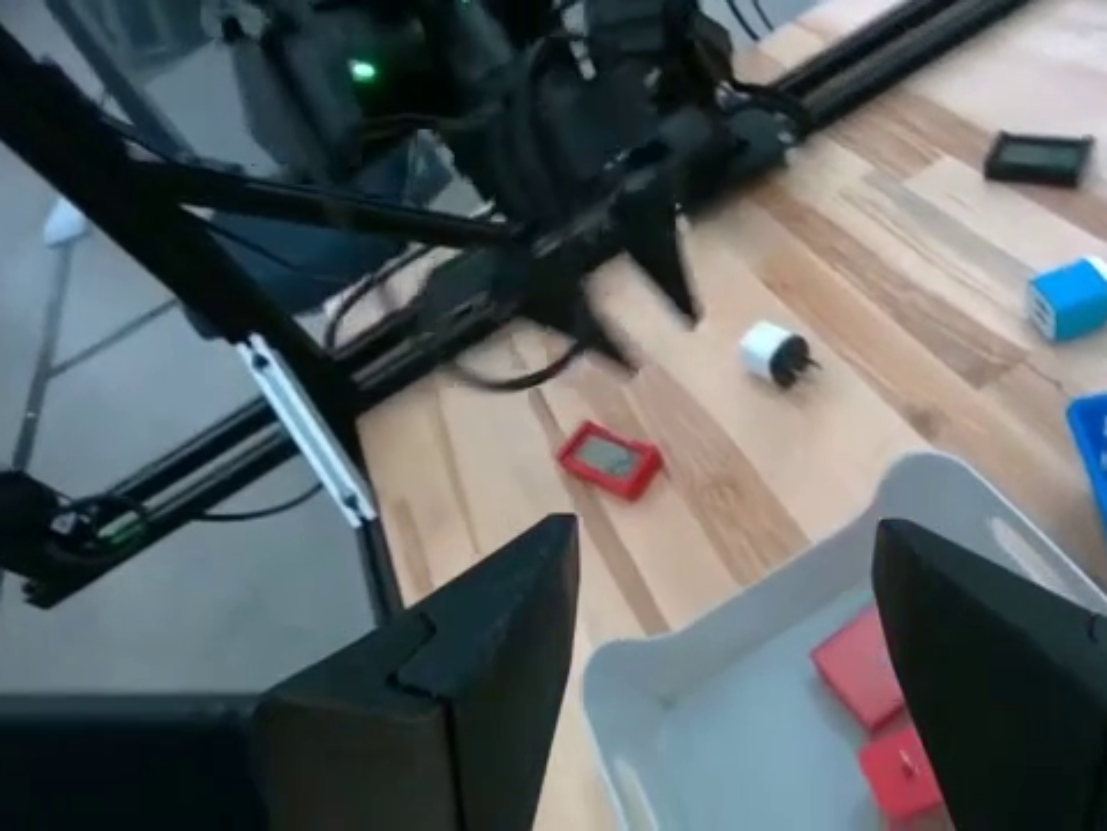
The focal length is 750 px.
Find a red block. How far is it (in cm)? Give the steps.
Location: (849, 659)
Edges: (839, 630), (899, 712)
Apparent size = √((899 − 839)² + (712 − 630)²) = 102 px
Physical size ≈ 4.3 cm
Distance from the camera = focal length × physical size ÷ apparent size = 750 × 4.3 ÷ 102 = 31.6 cm
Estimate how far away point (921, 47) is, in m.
0.635
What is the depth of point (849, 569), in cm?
36.7
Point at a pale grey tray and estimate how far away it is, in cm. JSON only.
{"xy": [727, 737], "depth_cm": 36.0}
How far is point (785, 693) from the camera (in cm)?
36.4
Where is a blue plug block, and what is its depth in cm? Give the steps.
Location: (1075, 292)
Edges: (1063, 266), (1088, 330)
Apparent size = √((1088 − 1063)² + (330 − 266)²) = 69 px
Physical size ≈ 3.9 cm
Distance from the camera = focal length × physical size ÷ apparent size = 750 × 3.9 ÷ 69 = 42.4 cm
